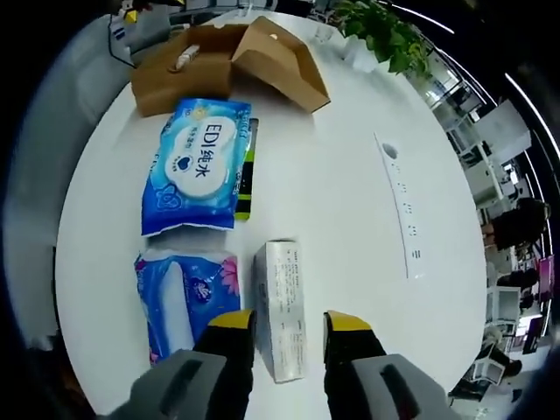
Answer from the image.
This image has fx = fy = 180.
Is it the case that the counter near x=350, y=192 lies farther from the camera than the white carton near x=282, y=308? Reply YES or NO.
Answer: YES
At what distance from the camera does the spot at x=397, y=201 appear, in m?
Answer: Roughly 0.282 metres.
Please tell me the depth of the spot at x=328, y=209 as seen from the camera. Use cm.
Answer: Roughly 23.5 centimetres.
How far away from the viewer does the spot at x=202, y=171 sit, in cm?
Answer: I'd estimate 16.7 centimetres.
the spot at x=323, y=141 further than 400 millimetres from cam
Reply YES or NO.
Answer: NO
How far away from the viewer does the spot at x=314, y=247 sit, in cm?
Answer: Somewhere near 21.4 centimetres.
